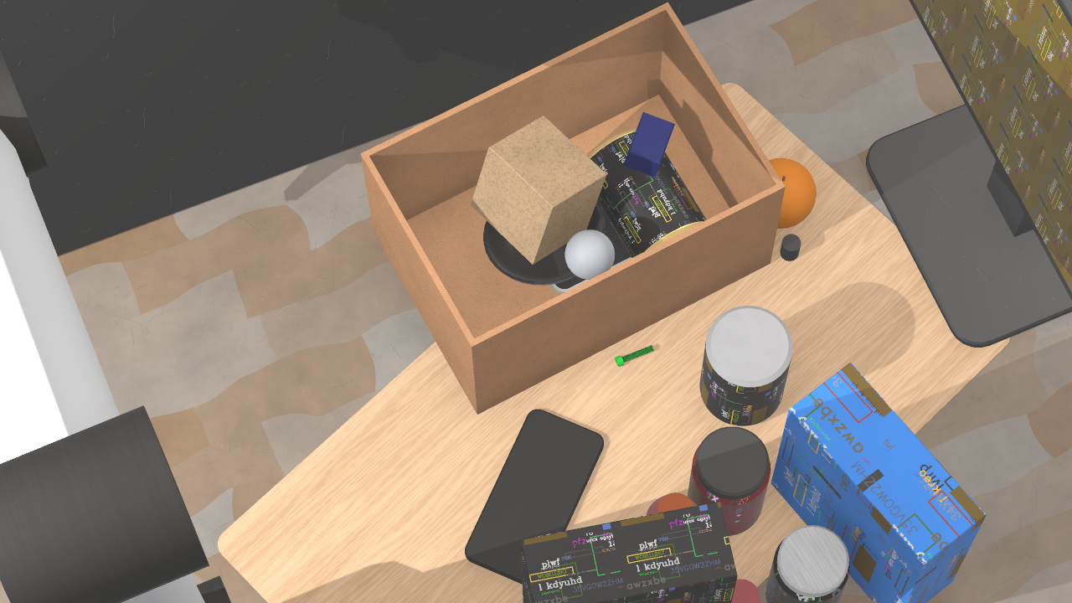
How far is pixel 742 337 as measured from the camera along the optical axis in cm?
226.0

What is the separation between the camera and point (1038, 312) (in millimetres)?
2374

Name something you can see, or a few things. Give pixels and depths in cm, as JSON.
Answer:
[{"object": "block", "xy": [649, 144], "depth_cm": 232.9}, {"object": "jar", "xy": [731, 476], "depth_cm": 221.0}]

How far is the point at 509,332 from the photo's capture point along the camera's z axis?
2212 mm

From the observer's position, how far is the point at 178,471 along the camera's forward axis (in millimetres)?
2337

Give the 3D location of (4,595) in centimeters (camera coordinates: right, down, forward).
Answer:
(-45.8, 25.3, 229.7)

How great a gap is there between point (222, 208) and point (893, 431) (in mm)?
670

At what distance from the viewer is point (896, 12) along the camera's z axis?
2498mm

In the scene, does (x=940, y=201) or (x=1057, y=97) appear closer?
(x=1057, y=97)

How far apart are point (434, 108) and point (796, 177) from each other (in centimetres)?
57.4

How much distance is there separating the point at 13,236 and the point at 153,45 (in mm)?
795

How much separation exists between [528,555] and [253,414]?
0.386 m

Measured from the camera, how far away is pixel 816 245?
2.410 m

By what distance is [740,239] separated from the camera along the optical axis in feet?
7.566

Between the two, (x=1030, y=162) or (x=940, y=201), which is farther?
(x=940, y=201)

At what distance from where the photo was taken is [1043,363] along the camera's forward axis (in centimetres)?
236.8

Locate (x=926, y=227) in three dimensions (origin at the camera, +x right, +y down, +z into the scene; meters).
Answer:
(0.353, -0.067, 2.405)

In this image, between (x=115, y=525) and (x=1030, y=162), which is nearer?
(x=115, y=525)
